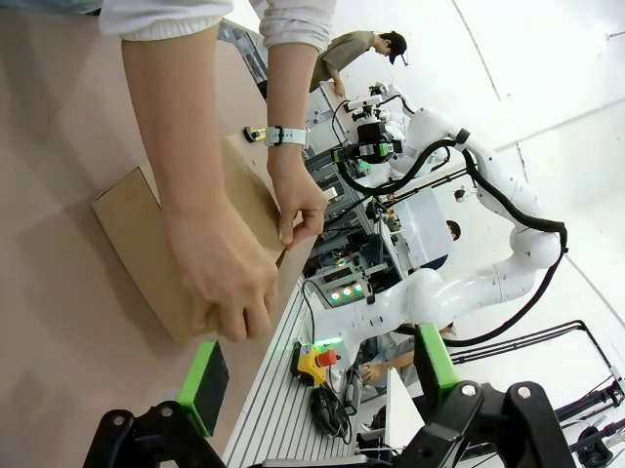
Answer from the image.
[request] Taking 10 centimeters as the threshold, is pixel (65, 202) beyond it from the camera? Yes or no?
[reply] Yes
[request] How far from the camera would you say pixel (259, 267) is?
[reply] Roughly 32.0 centimeters
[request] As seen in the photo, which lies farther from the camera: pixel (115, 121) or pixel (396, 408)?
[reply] Pixel (396, 408)
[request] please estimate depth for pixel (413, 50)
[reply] Roughly 335.6 centimeters
